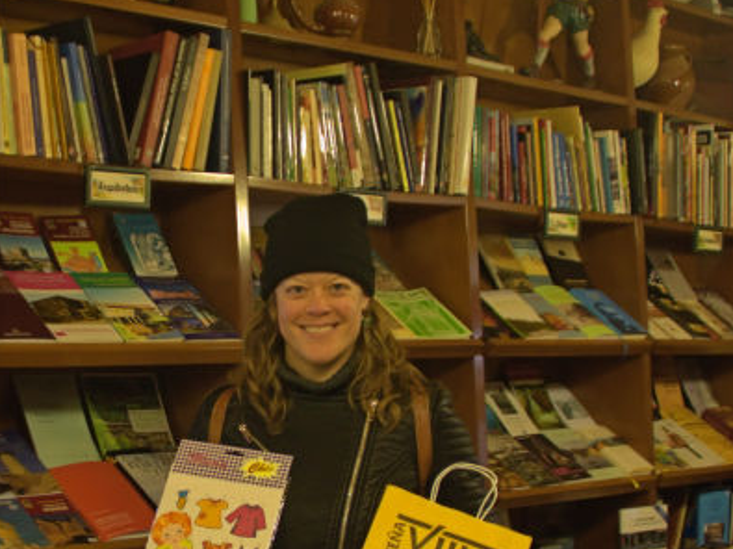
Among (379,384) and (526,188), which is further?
(526,188)

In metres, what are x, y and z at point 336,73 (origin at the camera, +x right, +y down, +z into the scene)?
(-0.07, -0.49, 3.32)

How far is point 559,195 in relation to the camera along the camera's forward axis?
3.98 m

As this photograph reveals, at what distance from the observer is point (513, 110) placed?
167 inches

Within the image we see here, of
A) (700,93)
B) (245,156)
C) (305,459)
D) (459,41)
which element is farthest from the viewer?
(700,93)

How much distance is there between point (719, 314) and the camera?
4.83 metres

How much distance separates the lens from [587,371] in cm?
428

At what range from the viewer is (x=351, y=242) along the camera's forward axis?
2152 mm

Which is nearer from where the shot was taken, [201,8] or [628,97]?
[201,8]

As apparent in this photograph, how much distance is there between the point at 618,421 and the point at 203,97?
74.1 inches

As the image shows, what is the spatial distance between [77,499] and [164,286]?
543 millimetres

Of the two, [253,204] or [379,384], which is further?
[253,204]

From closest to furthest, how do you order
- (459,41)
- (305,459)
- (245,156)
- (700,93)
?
1. (305,459)
2. (245,156)
3. (459,41)
4. (700,93)

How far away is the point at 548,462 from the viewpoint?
382cm

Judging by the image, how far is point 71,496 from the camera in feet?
8.90

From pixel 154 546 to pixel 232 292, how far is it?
962 mm

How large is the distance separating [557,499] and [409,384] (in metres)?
1.63

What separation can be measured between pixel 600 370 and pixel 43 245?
2.01 metres

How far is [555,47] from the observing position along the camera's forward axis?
440 cm

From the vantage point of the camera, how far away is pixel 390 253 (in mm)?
3761

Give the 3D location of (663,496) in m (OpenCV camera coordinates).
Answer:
(0.97, 0.73, 4.51)

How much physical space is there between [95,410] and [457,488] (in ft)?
3.67

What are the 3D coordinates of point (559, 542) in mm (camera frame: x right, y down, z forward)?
(575, 802, 4084)
